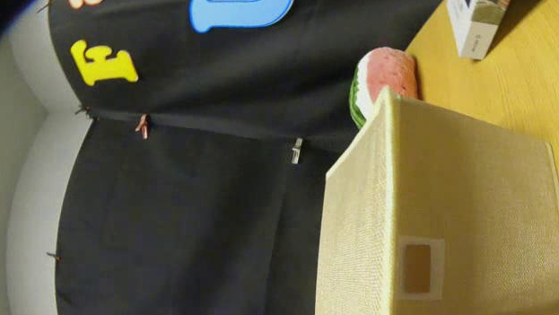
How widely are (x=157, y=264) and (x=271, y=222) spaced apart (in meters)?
0.53

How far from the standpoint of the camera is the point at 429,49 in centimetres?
52.8

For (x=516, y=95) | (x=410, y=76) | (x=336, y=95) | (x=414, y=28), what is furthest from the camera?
(x=336, y=95)

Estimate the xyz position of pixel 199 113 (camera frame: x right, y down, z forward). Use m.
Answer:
(-0.344, -0.217, 1.203)

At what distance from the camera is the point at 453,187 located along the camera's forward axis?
147 mm

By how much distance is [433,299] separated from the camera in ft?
0.39

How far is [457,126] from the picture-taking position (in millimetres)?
166

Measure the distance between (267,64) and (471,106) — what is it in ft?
2.19

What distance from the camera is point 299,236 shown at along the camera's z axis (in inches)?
41.18

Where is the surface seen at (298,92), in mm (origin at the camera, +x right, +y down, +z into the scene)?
(51, -248, 973)

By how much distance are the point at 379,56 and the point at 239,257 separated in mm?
888

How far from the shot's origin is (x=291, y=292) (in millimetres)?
970

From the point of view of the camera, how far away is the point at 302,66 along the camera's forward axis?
0.86m

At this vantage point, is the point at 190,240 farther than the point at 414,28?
Yes

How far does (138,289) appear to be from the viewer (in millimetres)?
1033

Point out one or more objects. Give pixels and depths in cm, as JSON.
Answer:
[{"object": "storage box", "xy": [480, 253], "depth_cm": 13.1}, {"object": "watermelon-slice toy", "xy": [386, 78], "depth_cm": 51.9}]

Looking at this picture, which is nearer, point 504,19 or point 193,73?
point 504,19

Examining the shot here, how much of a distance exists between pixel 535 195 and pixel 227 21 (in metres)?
0.86
